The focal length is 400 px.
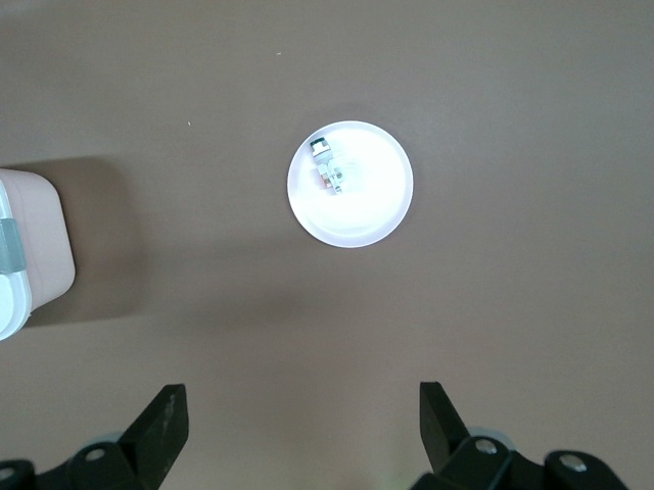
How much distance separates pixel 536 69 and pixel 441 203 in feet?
0.760

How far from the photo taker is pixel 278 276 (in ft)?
2.038

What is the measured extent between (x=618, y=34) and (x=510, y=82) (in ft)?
0.523

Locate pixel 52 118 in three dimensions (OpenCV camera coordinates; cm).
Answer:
(-41.7, -19.3, 59.0)

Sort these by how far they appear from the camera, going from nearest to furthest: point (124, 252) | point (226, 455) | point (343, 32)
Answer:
point (343, 32)
point (124, 252)
point (226, 455)

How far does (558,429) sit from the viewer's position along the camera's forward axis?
65.2 centimetres

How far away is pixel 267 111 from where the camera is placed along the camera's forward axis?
58.2 cm

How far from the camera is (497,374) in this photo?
25.15 inches

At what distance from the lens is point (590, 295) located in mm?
615

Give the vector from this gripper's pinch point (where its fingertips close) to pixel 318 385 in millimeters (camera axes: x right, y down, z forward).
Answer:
(-7, 168, 485)

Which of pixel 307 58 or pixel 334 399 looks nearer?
pixel 307 58

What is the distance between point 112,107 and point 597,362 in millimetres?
855

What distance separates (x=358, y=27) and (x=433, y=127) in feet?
0.586

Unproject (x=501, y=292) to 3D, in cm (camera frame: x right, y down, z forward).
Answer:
(26.9, 7.2, 61.7)

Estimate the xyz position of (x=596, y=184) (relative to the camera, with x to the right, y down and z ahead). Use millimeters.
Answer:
(400, -94, 587)

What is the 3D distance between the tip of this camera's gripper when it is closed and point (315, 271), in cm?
45.6

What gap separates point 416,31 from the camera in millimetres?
559

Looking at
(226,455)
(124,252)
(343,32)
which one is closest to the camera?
(343,32)

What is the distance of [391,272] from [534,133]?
0.294 meters

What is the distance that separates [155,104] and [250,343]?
0.395m

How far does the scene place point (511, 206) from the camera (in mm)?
596

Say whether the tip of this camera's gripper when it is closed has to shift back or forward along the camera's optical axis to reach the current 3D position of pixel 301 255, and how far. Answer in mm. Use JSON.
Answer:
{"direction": "forward", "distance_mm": 452}

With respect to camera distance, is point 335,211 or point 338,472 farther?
point 338,472

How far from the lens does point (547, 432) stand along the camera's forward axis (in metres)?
0.653

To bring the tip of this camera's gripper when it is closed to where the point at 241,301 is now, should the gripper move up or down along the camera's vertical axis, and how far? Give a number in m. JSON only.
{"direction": "down", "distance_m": 0.028}

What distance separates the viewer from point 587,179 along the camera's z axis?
58.7cm

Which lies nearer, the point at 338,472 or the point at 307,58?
the point at 307,58
